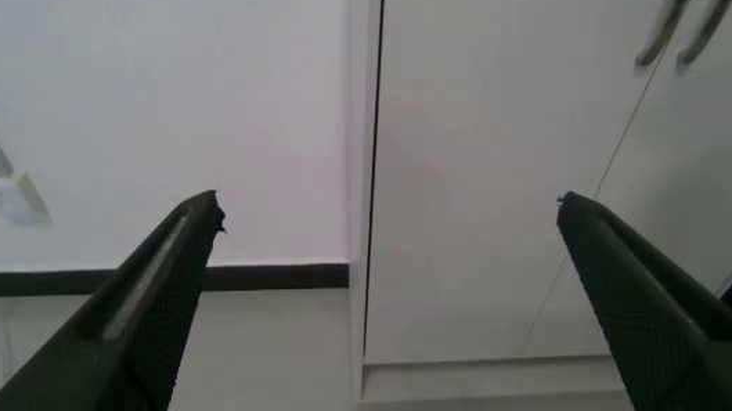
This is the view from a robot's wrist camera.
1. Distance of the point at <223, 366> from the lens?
27.0 inches.
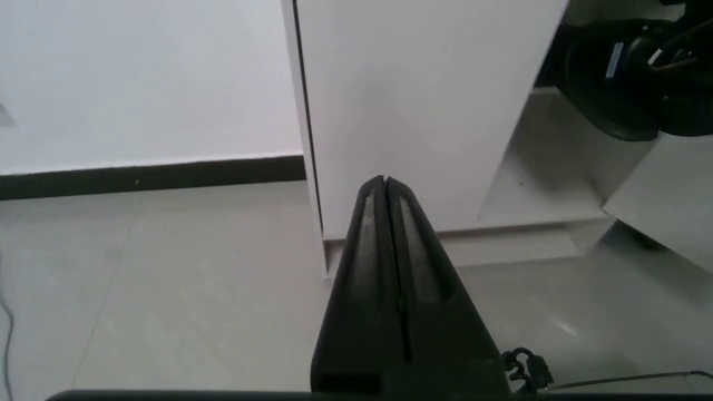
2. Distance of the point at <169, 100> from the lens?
21.8 inches.
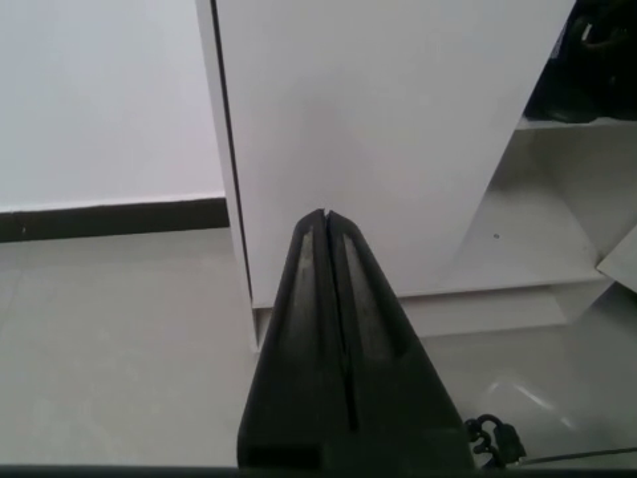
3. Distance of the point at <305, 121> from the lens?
11.4 inches.
